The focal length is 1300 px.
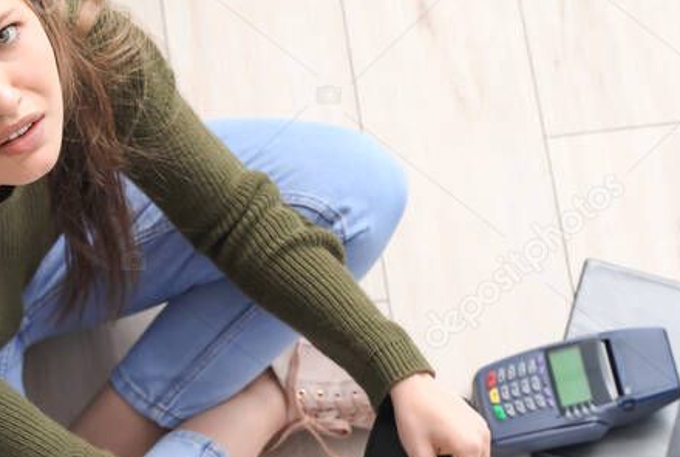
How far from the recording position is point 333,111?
1.51 m

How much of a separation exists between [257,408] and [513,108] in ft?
1.52

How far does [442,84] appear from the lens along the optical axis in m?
1.51

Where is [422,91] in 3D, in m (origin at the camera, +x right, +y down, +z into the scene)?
(0.10, -0.16, 1.51)

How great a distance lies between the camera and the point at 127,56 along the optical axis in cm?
106

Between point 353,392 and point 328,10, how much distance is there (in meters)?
0.46

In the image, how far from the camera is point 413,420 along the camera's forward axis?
112 cm

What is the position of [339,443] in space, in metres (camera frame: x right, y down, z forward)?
(0.00, 0.23, 1.38)

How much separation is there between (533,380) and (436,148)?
0.31m

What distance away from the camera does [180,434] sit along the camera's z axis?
4.21 ft

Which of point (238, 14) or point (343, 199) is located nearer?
point (343, 199)

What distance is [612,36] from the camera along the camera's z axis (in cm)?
153

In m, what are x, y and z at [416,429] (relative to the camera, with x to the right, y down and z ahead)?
(0.07, 0.17, 1.12)

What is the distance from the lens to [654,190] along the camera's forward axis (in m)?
1.47

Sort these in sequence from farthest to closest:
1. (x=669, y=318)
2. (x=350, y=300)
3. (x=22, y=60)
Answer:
(x=669, y=318)
(x=350, y=300)
(x=22, y=60)

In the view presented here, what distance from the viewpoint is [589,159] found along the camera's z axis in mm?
1481

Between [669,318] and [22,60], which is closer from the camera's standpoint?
[22,60]

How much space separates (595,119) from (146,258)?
1.82 ft

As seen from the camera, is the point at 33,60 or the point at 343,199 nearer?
the point at 33,60

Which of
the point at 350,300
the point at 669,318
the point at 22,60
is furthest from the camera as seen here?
the point at 669,318

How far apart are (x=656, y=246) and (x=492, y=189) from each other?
195 mm

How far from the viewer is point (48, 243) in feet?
3.82

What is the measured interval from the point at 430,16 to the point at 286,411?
1.65 feet
